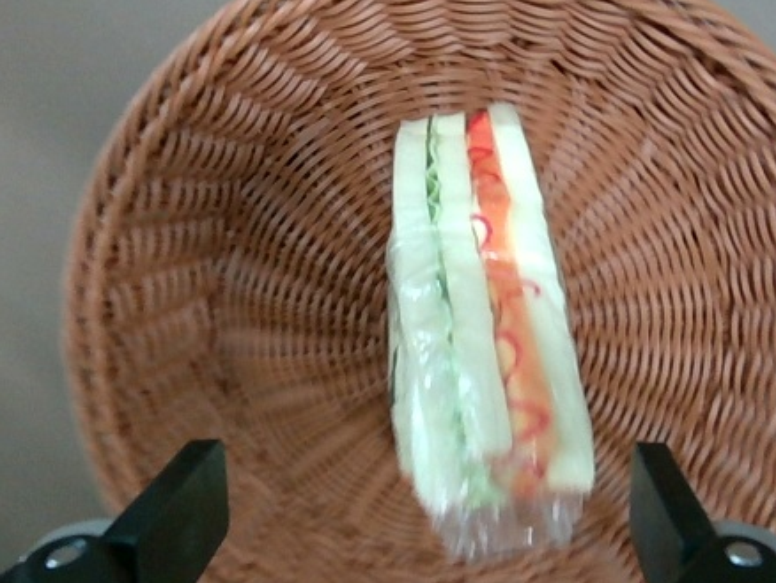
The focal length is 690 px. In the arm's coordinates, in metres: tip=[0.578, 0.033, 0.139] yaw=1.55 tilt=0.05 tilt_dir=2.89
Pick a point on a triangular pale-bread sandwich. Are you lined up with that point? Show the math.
Triangular pale-bread sandwich: pixel (481, 330)
Where the gripper would land: (439, 412)
Error right in the image ≈ 0.012 m
Error up in the image ≈ 0.018 m
Image right, in the arm's axes = (cos(yaw), sin(yaw)) = (cos(1.55), sin(1.55)) = (0.021, 1.000)
Image up, in the arm's axes = (-sin(yaw), cos(yaw)) = (-1.000, 0.021)
Move = error right * image right + error up * image up = 0.012 * (0.021, 1.000) + 0.018 * (-1.000, 0.021) = (-0.018, 0.012) m
New position = tip + move = (0.578, 0.033) + (-0.018, 0.012) = (0.560, 0.045) m
Distance to move = sqrt((-0.018)^2 + 0.012^2) = 0.022 m
Lined up (within 0.02 m)? 0.022 >= 0.02, so no
